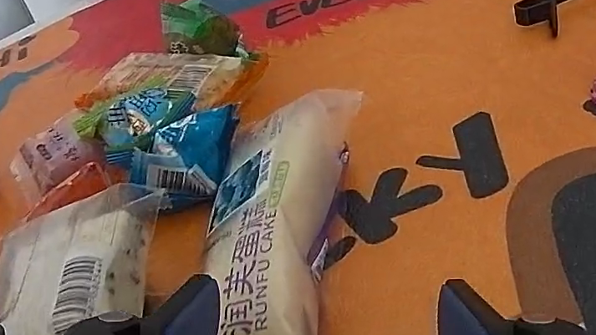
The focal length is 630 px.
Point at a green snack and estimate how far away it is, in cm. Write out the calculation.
Pixel: (193, 27)
Edge pixels: (161, 26), (238, 26)
Size in pixels = 238 - 161 = 77 px
Actual size: about 4.1 cm
Distance = focal length * actual size / size in pixels = 630 * 4.1 / 77 = 33.5 cm
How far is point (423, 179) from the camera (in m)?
0.232
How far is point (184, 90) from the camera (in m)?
0.285
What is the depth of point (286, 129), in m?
0.222
